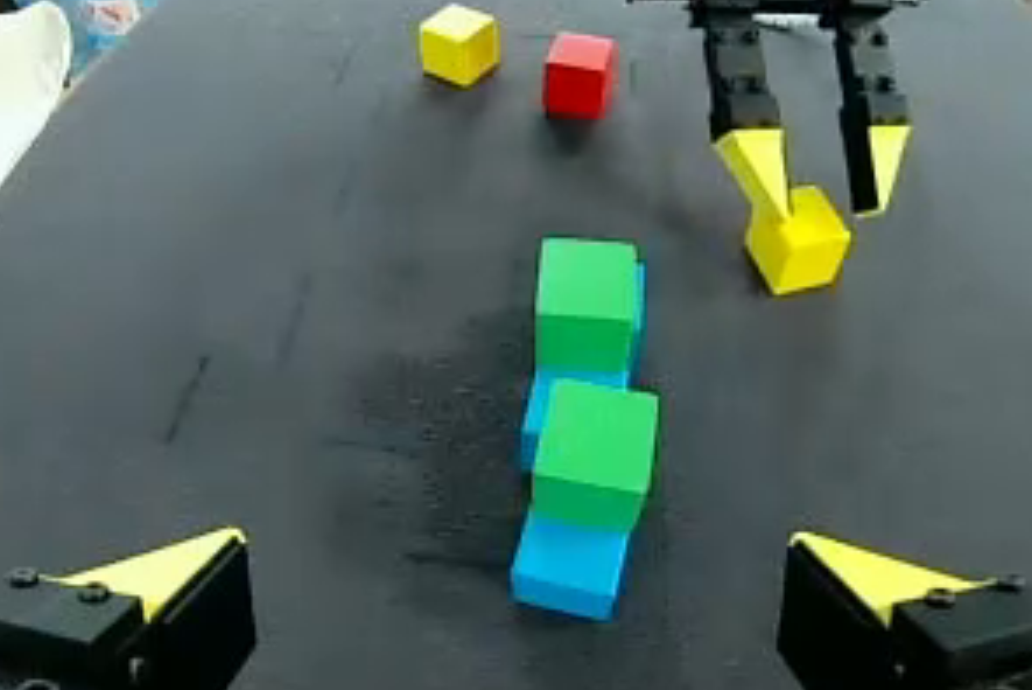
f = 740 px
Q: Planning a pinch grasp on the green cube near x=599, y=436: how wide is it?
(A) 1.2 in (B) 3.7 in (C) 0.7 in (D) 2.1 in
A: A
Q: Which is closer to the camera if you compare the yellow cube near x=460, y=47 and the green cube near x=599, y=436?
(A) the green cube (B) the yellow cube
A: A
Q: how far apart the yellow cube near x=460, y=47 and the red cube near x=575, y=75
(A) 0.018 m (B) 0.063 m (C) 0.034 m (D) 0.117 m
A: B
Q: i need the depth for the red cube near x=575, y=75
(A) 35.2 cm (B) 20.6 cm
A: A
